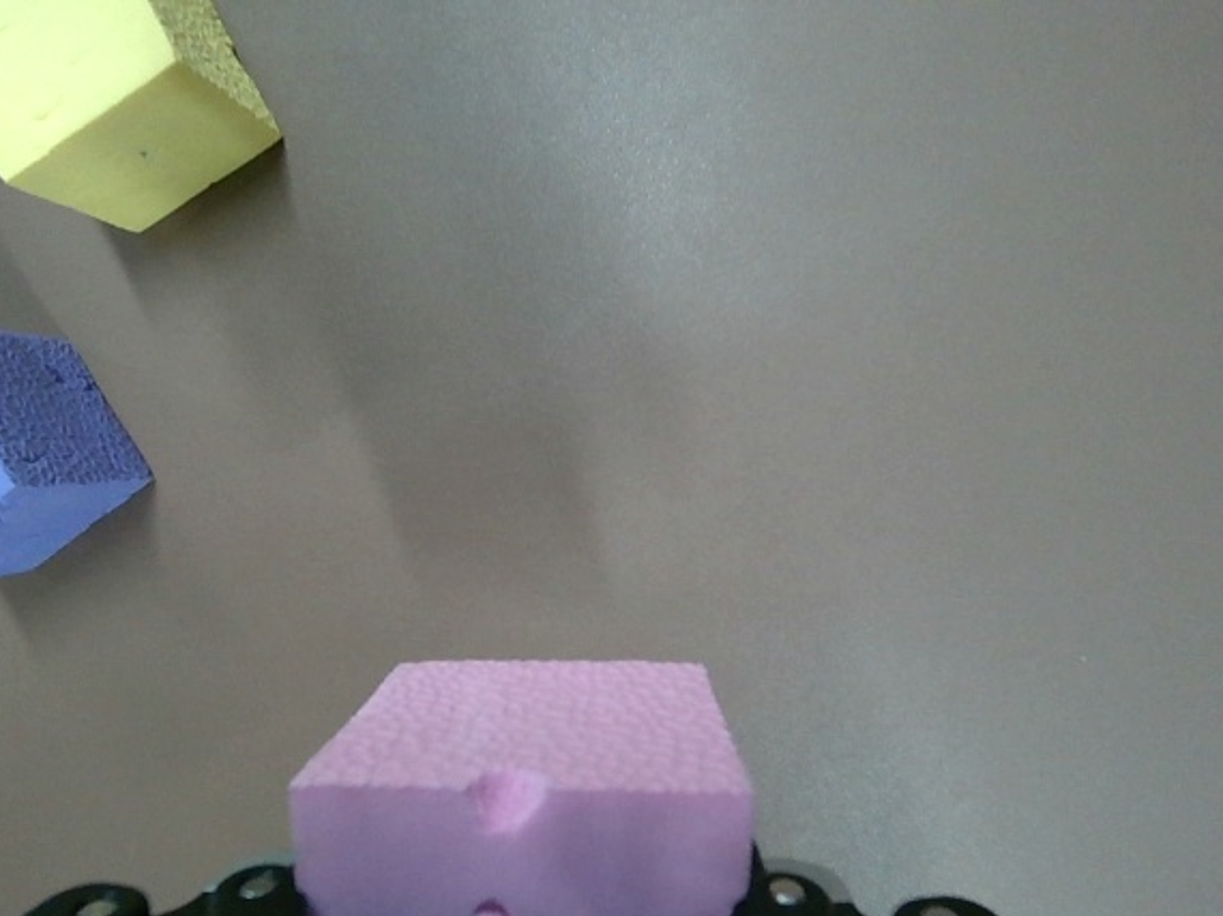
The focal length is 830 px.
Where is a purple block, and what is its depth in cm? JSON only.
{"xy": [1, 447], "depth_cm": 23.7}
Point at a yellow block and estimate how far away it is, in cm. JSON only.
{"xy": [110, 97], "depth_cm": 22.1}
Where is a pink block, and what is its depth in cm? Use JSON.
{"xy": [522, 814], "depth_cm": 9.9}
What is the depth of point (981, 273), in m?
0.259
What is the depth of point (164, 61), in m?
0.219
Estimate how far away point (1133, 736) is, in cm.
27.0
